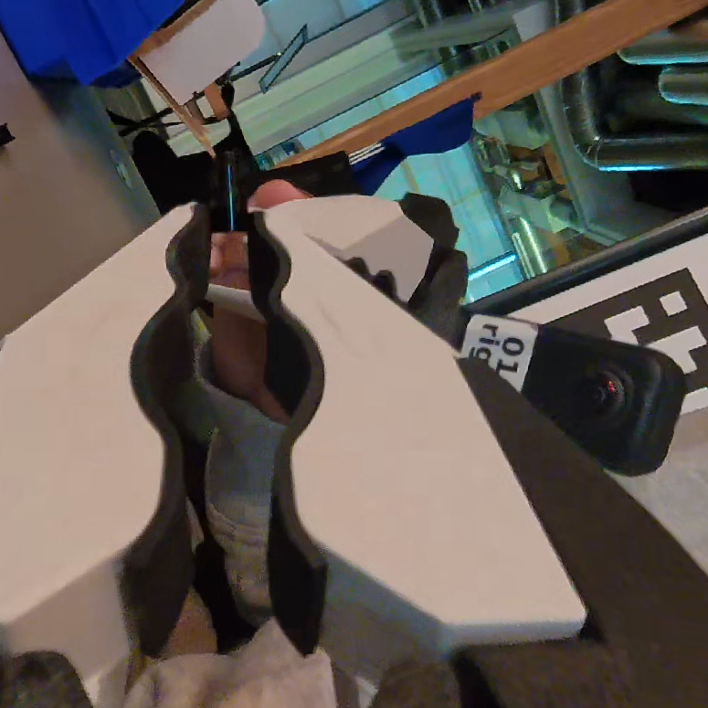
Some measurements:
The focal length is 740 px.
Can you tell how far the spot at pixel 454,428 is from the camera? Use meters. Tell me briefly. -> The camera is separated from the spot at pixel 454,428 by 0.088 meters.
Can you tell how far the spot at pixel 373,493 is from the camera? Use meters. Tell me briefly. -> The camera is separated from the spot at pixel 373,493 by 0.079 meters.
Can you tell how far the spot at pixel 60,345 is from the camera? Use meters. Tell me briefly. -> The camera is separated from the spot at pixel 60,345 by 0.091 meters.
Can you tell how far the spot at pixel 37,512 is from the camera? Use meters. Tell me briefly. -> The camera is separated from the spot at pixel 37,512 by 0.071 meters.
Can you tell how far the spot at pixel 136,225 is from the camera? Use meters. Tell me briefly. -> The camera is separated from the spot at pixel 136,225 by 0.508 meters.
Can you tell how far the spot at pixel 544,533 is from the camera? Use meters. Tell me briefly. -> The camera is separated from the spot at pixel 544,533 by 0.078 meters.
